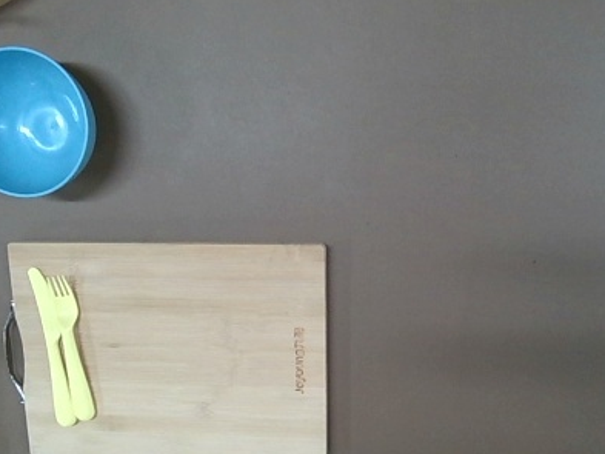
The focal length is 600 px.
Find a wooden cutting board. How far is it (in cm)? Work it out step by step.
Position in the image: (202, 339)
Edges: (24, 354), (326, 357)
Size in the image = √((326 − 24)² + (357 − 354)²) = 302 px
Physical size ≈ 32.4 cm
Depth = focal length × physical size ÷ size in the image = 600 × 32.4 ÷ 302 = 64.4 cm
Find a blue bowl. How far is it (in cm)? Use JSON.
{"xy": [23, 126], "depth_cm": 58.1}
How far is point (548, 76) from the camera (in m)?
0.551
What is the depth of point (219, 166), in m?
0.590
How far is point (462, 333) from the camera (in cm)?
60.2
